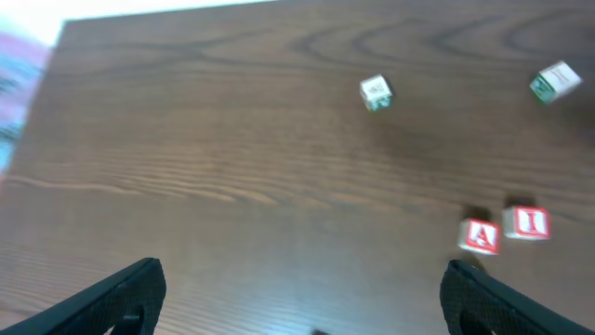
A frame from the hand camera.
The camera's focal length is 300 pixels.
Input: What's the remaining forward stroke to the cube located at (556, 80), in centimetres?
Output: About 28.8 centimetres, forward only.
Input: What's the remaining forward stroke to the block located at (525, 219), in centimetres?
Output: About 18.9 centimetres, forward only.
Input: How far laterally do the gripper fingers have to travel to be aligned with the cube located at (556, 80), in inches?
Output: Looks like 11.8 inches to the right.
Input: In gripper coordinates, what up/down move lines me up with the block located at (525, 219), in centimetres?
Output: The gripper should go 11.5 centimetres down.
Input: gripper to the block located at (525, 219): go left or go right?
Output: Looks like right.
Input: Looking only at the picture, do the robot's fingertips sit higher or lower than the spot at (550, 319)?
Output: In the picture, the robot's fingertips appear higher than the spot at (550, 319).
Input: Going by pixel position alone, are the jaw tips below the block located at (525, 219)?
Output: Yes.
